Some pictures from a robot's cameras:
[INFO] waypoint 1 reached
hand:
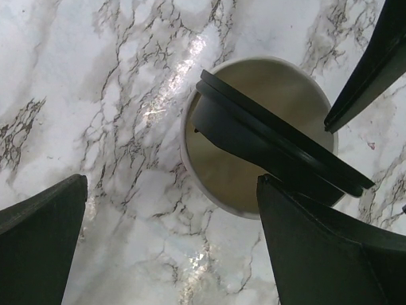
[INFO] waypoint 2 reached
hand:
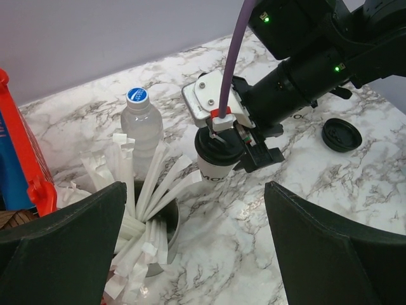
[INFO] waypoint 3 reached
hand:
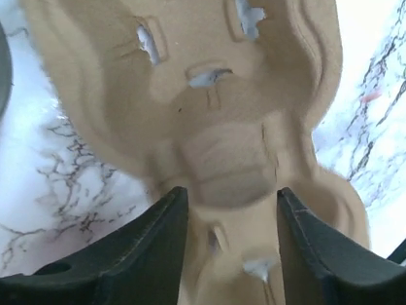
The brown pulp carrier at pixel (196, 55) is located 0.07m from the end effector's fingertips.
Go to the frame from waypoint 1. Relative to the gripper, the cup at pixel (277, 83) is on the right.
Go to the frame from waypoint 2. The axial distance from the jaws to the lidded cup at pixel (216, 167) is 0.18m.
